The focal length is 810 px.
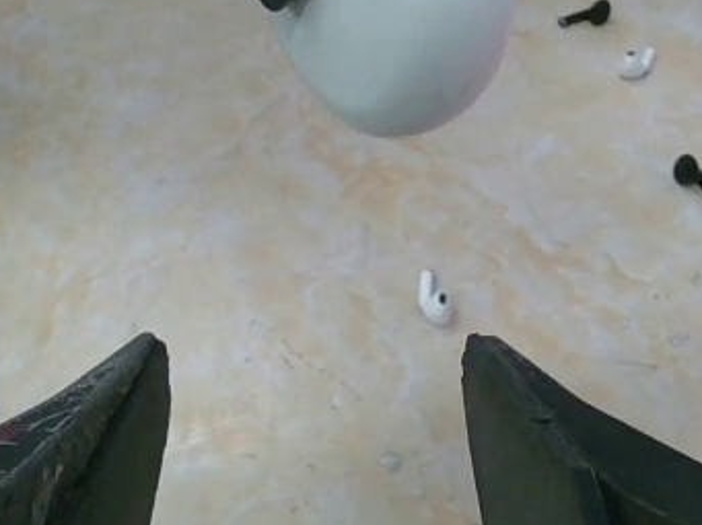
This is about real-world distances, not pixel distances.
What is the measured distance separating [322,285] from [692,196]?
200 millimetres

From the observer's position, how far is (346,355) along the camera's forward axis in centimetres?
38.0

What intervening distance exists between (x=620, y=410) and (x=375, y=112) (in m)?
0.276

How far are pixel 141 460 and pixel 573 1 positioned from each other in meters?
0.481

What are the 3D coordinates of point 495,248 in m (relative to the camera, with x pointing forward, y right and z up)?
(0.411, 0.073, 0.007)

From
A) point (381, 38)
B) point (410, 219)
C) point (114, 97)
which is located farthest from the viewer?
point (114, 97)

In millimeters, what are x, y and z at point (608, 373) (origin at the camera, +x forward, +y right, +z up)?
(367, 116, -50)

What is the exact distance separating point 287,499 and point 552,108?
0.883 ft

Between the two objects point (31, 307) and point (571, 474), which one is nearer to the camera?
point (571, 474)

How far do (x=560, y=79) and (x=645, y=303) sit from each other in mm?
161

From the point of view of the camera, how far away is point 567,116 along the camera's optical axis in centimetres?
46.3

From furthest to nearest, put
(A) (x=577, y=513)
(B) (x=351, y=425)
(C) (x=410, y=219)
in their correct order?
(C) (x=410, y=219) → (B) (x=351, y=425) → (A) (x=577, y=513)

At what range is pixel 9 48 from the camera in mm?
530

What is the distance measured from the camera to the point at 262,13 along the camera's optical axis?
535 millimetres

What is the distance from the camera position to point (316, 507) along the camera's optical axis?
0.338 meters

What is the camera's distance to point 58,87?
19.81 inches

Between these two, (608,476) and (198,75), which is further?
(198,75)

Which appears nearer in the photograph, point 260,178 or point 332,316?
point 332,316

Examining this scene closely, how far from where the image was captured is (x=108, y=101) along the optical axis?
49.3 cm

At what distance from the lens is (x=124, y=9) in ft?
1.793

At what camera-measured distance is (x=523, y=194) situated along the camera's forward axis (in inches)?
16.95

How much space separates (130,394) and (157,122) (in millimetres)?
383

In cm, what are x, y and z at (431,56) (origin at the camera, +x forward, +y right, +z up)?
(10.9, 1.1, 2.8)
